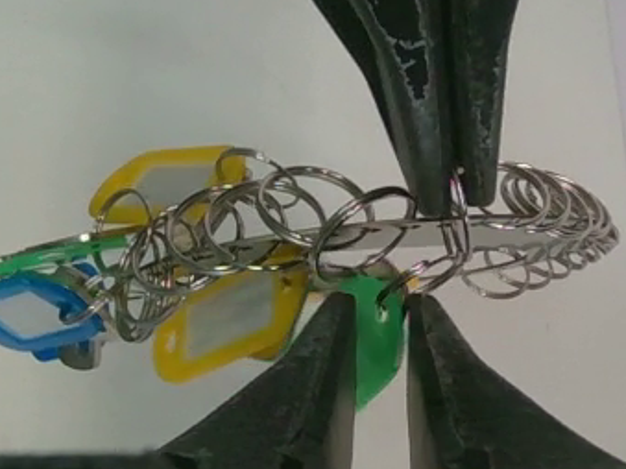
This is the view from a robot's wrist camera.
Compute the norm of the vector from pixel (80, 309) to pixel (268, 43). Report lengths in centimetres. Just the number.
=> 37.9
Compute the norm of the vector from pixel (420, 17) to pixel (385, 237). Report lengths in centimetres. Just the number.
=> 5.0
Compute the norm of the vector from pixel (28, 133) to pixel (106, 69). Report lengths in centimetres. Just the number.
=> 6.2
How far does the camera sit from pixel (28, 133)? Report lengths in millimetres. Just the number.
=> 415
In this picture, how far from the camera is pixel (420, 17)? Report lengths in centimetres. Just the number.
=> 11.3
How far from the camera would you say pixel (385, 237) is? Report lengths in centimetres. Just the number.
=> 15.1
